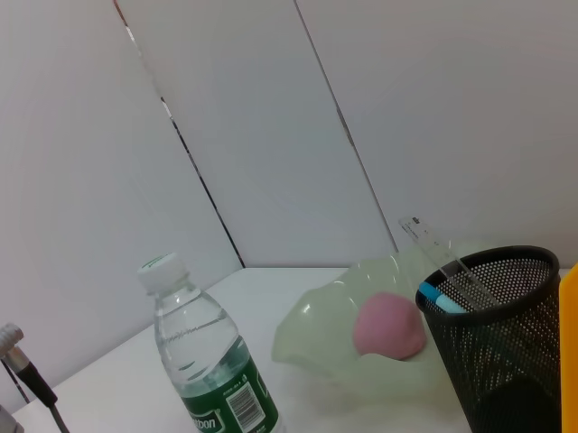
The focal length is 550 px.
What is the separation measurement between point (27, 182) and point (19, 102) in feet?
0.390

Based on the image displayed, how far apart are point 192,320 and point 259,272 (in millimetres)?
538

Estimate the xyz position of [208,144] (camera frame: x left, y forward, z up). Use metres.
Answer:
(0.143, 0.903, 0.121)

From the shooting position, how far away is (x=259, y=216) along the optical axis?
893mm

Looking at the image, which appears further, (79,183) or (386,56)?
(79,183)

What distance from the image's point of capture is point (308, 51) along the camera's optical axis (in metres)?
0.637

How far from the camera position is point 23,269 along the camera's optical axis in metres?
0.816

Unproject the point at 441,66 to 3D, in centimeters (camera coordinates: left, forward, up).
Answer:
(-13.7, 51.8, 14.3)

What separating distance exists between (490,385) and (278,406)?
0.232 m

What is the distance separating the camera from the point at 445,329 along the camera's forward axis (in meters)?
0.309

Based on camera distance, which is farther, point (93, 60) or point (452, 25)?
point (93, 60)

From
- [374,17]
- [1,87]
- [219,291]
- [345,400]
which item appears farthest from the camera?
[219,291]

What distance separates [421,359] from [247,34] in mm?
456

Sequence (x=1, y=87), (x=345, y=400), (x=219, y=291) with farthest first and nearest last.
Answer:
1. (x=219, y=291)
2. (x=1, y=87)
3. (x=345, y=400)

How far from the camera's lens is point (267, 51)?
0.688 m

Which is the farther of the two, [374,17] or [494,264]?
[374,17]

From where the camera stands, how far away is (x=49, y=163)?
83.8 cm

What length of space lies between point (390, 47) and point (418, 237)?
0.272m

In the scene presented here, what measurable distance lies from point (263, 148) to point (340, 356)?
379 millimetres

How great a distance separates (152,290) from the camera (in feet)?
1.270

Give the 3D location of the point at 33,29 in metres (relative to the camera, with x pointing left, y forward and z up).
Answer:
(0.391, 0.827, 0.283)

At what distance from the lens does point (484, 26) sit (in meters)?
0.469

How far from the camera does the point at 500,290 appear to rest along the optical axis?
0.356 metres
